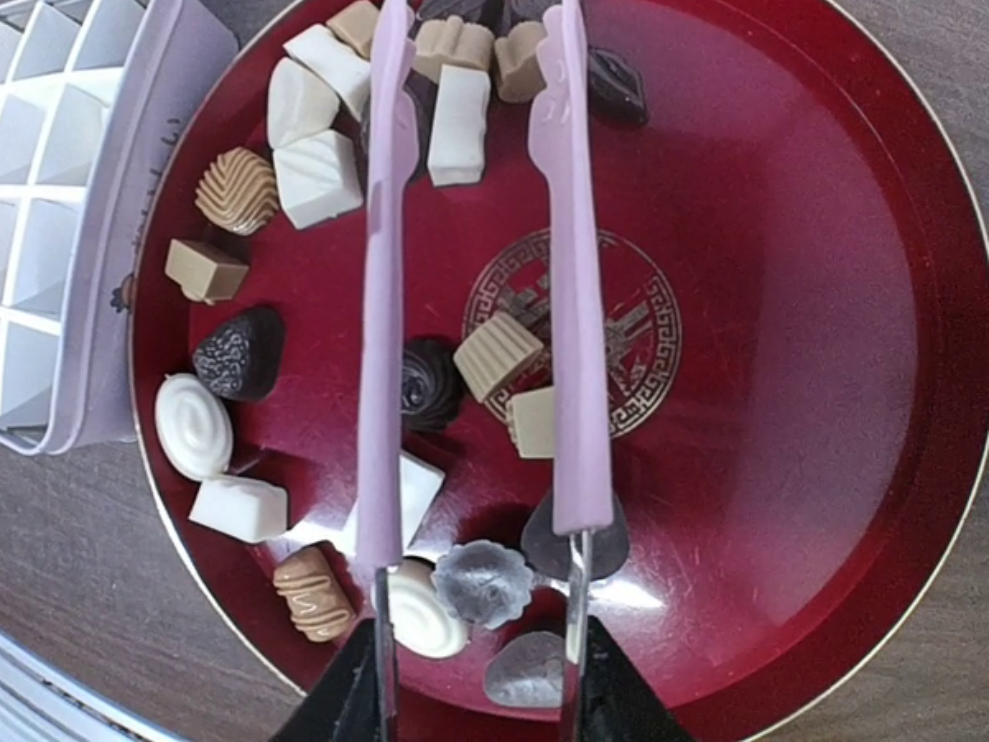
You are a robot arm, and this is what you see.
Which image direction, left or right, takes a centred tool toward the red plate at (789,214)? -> Right.
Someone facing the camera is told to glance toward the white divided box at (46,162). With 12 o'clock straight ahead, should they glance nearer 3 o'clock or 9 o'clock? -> 3 o'clock.
